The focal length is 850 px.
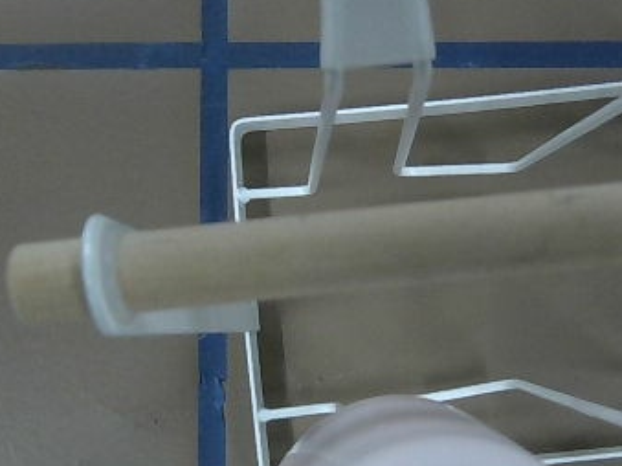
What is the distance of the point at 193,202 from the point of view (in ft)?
1.033

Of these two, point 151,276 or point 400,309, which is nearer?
point 151,276

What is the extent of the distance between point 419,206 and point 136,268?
45 mm

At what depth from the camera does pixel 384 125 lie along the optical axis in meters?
0.310

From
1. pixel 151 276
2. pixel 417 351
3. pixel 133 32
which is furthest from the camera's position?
pixel 133 32

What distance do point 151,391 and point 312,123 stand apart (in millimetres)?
113

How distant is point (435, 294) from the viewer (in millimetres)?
302

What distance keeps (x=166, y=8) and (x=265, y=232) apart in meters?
0.211

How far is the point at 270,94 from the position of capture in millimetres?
317

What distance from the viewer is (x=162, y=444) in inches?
12.04

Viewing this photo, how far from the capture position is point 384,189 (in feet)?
1.009

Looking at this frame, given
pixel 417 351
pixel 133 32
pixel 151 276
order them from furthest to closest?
pixel 133 32, pixel 417 351, pixel 151 276

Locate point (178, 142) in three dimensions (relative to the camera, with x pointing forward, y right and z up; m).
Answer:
(0.318, -0.048, 0.033)

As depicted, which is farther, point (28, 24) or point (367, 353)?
point (28, 24)

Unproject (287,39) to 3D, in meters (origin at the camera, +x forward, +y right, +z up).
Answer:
(0.319, -0.008, 0.071)

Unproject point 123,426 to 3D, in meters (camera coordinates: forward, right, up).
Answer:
(0.308, -0.067, -0.069)

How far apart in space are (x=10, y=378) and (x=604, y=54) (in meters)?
0.245

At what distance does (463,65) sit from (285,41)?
6.6 cm

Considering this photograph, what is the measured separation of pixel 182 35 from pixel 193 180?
5.4cm

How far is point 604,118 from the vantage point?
304 millimetres

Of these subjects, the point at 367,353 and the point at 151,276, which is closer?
the point at 151,276

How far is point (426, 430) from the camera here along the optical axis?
14.5 cm

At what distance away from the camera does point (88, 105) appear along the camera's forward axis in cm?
32.3
